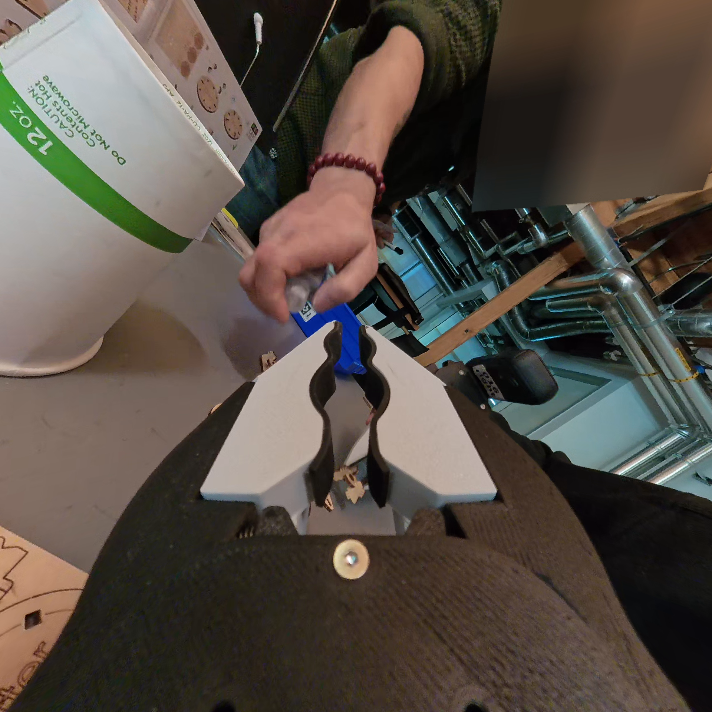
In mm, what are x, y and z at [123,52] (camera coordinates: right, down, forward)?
(-62, -81, 79)

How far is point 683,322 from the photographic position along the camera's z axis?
222.2cm

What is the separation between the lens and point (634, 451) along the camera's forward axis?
2.762 meters

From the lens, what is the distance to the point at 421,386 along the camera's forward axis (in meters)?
0.094

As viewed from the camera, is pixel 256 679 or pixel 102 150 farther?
pixel 102 150

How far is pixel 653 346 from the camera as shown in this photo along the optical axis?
2.292 metres

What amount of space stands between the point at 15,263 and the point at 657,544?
0.475m

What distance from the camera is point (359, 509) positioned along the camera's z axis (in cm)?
30.2

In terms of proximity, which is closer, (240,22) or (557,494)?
(557,494)

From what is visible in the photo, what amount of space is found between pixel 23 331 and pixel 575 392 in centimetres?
411.9

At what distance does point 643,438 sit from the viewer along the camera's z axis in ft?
9.109

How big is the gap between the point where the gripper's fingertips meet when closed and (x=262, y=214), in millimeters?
594

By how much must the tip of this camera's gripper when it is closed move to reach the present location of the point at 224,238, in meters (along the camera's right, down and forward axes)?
(-0.224, -0.186, 0.357)

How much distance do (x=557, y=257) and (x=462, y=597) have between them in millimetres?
3588

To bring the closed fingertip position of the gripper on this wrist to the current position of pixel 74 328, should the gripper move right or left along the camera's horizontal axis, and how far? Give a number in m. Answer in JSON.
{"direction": "left", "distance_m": 0.111}

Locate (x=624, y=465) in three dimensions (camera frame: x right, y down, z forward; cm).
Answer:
(233.7, 95.6, 259.9)

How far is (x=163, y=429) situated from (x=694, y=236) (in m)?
3.897

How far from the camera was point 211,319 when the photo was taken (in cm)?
28.7

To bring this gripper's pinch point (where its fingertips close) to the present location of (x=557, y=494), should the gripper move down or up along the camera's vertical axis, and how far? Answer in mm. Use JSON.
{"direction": "down", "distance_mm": 44}

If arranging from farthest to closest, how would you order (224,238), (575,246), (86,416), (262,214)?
(575,246) > (262,214) > (224,238) > (86,416)

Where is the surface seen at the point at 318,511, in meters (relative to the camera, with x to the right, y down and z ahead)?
(-0.029, 0.120, 0.231)

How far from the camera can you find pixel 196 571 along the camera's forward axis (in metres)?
0.049

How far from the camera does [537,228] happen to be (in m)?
2.797

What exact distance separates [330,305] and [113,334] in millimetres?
138

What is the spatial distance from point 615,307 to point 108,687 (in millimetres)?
3268

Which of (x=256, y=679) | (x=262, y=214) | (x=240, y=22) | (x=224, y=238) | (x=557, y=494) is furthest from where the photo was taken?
(x=262, y=214)

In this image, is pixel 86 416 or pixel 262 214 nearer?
pixel 86 416
